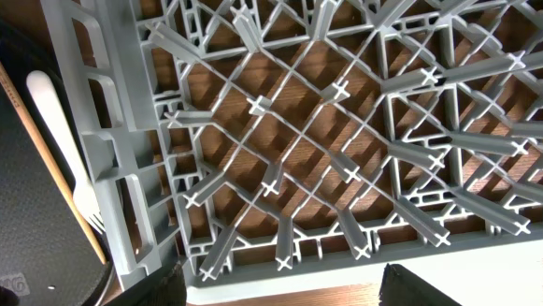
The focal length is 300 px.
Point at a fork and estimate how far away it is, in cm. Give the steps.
Position in the image: (39, 84)
Opposite edges: (34, 71), (100, 233)
Size in the image = √((100 - 34)² + (233 - 71)²) = 175 px
Physical size ≈ 16.2 cm
Distance from the camera = focal length × physical size / size in the image = 300 × 16.2 / 175 = 27.8 cm
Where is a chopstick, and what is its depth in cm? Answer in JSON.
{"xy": [21, 109], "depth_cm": 28.4}
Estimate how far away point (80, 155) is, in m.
0.29
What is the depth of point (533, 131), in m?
0.24
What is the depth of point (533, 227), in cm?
28.2
